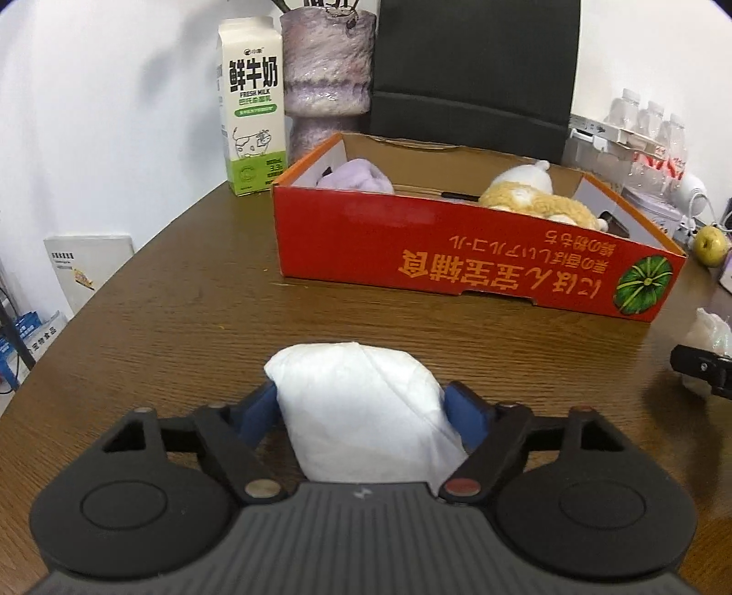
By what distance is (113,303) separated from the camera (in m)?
0.219

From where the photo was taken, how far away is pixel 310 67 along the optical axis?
328mm

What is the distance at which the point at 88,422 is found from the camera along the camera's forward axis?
0.135m

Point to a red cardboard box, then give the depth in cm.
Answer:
(458, 270), 22.3 cm

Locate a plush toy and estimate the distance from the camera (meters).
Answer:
(526, 197), 0.231 meters

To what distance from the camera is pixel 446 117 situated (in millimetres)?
362

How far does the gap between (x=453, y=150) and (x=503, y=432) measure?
37.5cm

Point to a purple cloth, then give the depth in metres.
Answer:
(357, 176), 0.251 metres

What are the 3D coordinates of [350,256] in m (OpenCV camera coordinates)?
(-0.009, -0.033, 0.228)

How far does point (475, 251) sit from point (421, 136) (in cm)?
24.0

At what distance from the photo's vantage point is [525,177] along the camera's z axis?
26.2 cm

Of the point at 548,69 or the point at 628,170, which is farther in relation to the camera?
the point at 628,170

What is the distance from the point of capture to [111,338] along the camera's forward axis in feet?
0.617

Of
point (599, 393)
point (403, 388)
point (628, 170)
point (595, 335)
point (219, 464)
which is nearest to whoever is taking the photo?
point (219, 464)

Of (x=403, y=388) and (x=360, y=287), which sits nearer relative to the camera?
(x=403, y=388)

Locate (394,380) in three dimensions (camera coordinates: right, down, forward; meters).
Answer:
(0.013, 0.032, 0.142)

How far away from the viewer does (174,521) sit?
0.044 meters

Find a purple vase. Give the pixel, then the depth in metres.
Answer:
(325,78), 0.335 metres

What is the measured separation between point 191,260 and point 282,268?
0.310 feet

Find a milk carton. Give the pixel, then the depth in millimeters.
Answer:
[252, 105], 334 millimeters

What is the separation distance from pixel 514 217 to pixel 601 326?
0.119 meters

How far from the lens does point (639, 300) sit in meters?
0.211
